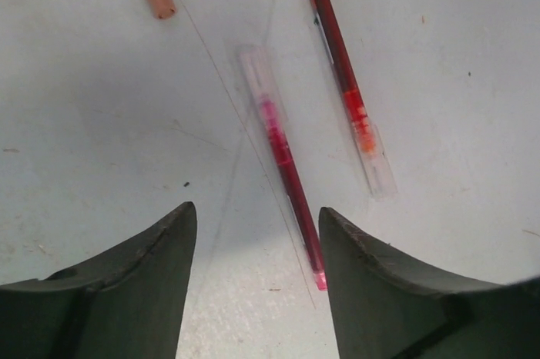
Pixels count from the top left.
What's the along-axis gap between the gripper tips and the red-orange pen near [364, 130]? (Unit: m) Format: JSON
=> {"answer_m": 0.06}
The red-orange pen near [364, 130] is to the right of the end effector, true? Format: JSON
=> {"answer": true}
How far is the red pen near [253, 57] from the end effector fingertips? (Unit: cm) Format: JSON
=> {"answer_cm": 9}
